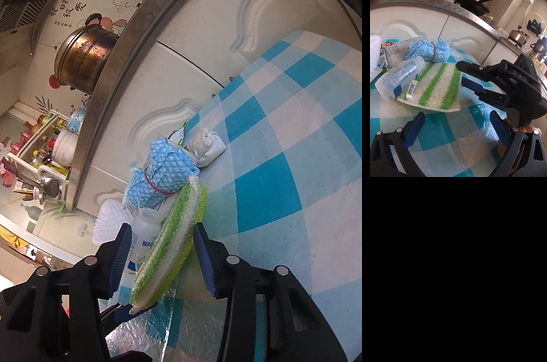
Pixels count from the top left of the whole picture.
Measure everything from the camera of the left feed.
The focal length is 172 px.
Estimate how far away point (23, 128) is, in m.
0.868
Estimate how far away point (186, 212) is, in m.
0.136
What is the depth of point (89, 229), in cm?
87.4
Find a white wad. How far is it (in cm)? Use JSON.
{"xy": [207, 149], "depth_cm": 18.0}
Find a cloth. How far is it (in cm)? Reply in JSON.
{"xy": [163, 262], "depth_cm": 12.4}
